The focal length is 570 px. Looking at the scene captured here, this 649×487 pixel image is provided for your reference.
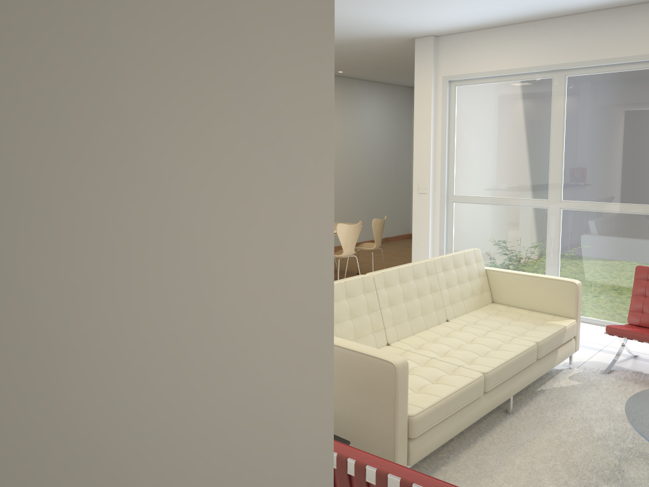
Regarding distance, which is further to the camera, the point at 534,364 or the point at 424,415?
the point at 534,364

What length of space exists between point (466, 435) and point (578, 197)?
11.1 ft

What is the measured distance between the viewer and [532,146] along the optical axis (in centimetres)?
625

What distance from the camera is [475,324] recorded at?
4548 millimetres

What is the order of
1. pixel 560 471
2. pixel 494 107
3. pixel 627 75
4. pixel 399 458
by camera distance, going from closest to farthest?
pixel 399 458
pixel 560 471
pixel 627 75
pixel 494 107

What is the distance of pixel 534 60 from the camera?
605 cm

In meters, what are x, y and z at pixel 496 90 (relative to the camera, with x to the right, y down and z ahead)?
(1.97, -1.75, 6.45)

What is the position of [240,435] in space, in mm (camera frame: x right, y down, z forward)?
(-33, 74, 226)

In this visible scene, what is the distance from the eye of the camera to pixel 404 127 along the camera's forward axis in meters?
11.8

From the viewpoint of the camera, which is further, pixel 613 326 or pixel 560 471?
pixel 613 326

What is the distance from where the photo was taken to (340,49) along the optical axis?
767cm

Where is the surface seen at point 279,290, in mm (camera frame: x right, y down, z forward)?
(-18, 19, 233)

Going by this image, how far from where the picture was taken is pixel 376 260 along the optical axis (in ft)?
31.9

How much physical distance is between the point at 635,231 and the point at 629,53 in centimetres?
173

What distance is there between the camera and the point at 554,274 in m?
6.25

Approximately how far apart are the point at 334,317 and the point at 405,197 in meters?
8.70

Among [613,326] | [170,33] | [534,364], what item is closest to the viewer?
[170,33]

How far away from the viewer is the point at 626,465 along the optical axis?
10.8ft

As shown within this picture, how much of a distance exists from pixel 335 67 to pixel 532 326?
19.8 ft

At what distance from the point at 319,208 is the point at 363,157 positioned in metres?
10.8

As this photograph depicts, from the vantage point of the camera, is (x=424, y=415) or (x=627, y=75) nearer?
(x=424, y=415)

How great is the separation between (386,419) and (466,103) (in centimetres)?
479

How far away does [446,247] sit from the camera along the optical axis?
23.4 ft
